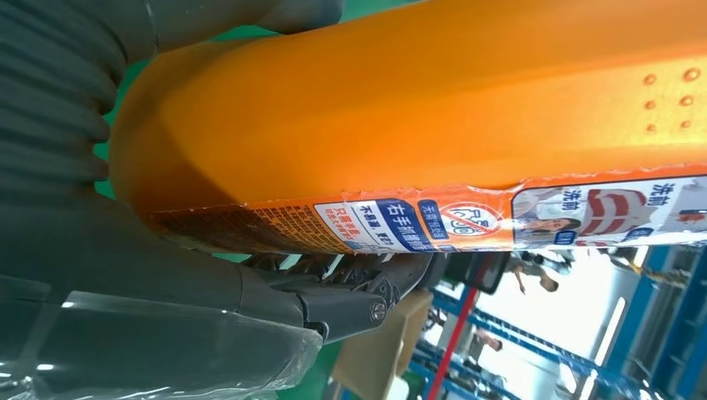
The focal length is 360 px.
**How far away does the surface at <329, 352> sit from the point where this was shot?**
71.7cm

